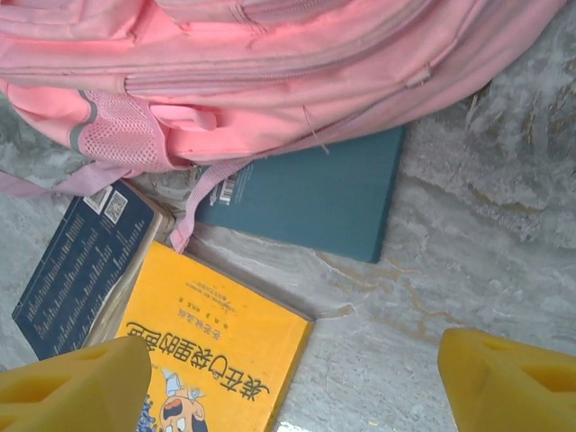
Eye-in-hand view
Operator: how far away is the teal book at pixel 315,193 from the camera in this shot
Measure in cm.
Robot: 23.5 centimetres, roughly.
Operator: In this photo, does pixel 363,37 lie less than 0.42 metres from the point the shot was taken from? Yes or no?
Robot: Yes.
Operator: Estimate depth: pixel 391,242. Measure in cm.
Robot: Around 22.2 centimetres.
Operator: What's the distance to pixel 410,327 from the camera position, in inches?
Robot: It's roughly 8.1 inches from the lens.
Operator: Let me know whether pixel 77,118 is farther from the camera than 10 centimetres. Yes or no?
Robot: Yes.
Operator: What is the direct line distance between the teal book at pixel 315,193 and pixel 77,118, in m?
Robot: Roughly 0.195 metres.
